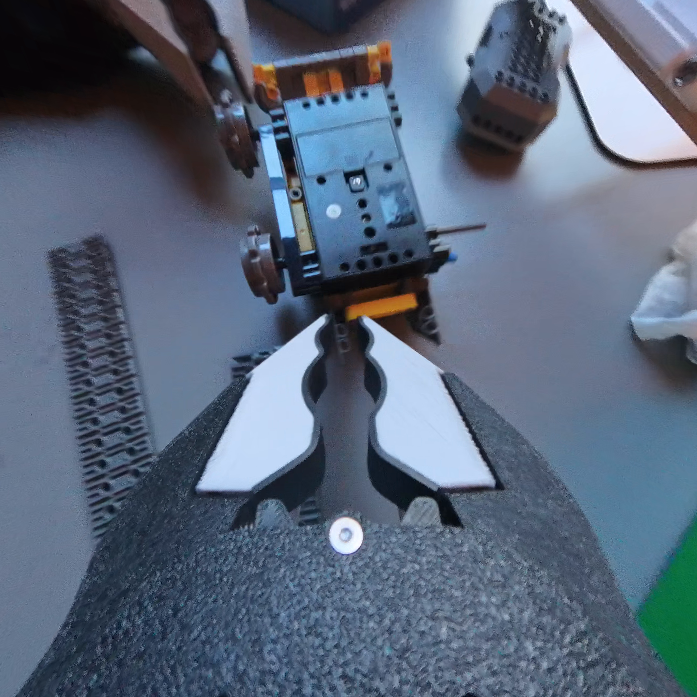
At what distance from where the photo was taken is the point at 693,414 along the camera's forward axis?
0.548 ft

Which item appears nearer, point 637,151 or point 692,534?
point 692,534

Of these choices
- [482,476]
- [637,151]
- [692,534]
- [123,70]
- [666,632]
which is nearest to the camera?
[482,476]

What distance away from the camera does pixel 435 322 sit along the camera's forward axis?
0.564 ft

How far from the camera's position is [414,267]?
5.59 inches

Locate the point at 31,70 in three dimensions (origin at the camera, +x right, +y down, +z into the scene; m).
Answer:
(-0.256, -0.224, 0.236)

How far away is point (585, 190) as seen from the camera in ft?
0.694

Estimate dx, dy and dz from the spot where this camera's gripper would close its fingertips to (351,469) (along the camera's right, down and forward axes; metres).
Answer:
(0.002, 0.081, 0.010)

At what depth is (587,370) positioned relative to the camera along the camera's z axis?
176 millimetres

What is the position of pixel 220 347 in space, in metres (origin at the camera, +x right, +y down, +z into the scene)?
(-0.081, 0.000, 0.184)

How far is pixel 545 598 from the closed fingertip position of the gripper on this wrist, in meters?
0.124

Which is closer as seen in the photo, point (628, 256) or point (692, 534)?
point (692, 534)

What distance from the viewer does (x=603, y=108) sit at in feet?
0.743

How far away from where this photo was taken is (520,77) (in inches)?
7.45

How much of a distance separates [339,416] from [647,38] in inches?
10.03

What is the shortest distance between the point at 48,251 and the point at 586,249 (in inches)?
14.62

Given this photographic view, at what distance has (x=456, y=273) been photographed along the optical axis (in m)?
0.195

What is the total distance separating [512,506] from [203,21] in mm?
324

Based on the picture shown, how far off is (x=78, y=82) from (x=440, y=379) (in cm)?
38.4

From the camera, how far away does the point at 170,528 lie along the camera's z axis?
0.056 m

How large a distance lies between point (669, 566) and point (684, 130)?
22.7 centimetres

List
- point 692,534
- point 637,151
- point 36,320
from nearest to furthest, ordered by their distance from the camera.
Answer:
1. point 692,534
2. point 36,320
3. point 637,151

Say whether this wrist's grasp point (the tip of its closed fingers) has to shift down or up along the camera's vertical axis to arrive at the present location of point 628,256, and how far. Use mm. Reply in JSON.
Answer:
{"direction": "up", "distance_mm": 47}

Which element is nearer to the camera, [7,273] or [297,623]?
[297,623]

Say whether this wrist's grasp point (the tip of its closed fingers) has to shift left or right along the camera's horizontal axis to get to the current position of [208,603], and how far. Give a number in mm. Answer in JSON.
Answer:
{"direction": "left", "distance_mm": 20}

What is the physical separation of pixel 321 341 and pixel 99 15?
0.315m

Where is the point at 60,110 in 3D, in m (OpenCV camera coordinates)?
(-0.238, -0.196, 0.241)
